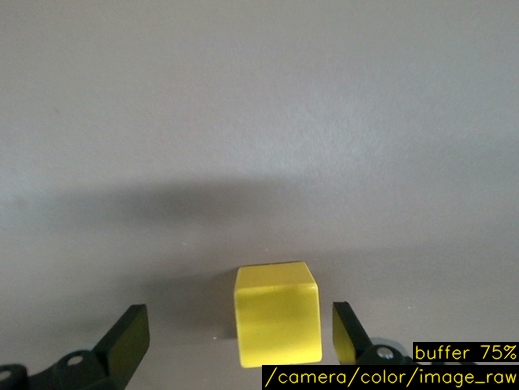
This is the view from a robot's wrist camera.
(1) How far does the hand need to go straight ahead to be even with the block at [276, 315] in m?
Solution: 0.018
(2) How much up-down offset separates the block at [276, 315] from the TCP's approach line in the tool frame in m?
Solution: 0.012 down
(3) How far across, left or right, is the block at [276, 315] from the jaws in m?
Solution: 0.020 right
